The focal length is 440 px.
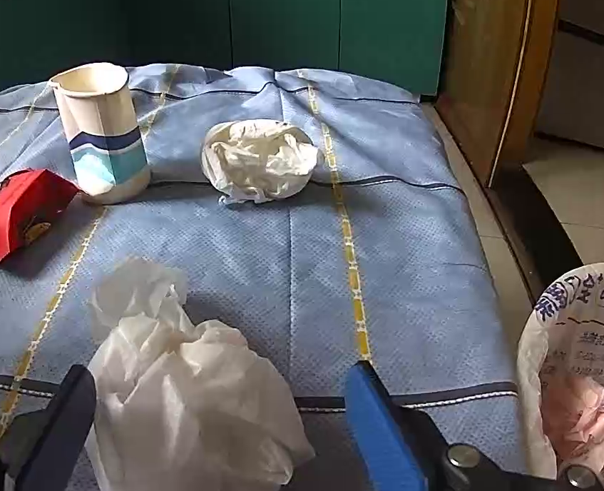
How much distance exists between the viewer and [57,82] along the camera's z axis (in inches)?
9.72

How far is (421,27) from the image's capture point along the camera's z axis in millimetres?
1495

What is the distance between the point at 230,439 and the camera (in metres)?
0.111

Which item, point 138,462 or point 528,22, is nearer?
point 138,462

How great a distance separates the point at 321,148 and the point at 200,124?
0.113 meters

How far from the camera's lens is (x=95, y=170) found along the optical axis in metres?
0.259

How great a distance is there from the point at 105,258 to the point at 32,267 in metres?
0.045

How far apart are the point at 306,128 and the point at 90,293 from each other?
0.219 m

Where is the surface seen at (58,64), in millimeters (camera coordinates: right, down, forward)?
(-672, -530, 1040)

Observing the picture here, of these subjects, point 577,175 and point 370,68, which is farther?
point 370,68

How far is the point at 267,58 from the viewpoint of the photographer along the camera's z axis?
159.4 cm

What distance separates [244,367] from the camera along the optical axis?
121 mm

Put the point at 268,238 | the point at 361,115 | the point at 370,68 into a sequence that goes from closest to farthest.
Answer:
1. the point at 268,238
2. the point at 361,115
3. the point at 370,68

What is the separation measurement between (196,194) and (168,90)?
0.632 feet

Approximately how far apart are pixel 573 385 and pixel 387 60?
5.113ft

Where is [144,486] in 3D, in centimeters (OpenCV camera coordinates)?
(-4.0, 6.5, 10.0)

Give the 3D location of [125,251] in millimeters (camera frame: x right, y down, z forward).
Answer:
(-98, 3, 232)

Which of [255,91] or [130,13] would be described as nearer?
[255,91]

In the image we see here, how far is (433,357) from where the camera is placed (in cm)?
19.1

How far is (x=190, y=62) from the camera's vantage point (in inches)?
62.86

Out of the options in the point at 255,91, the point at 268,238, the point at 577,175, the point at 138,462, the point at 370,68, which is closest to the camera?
the point at 138,462

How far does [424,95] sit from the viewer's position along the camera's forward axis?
1.692 metres

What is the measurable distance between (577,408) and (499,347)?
0.123 metres
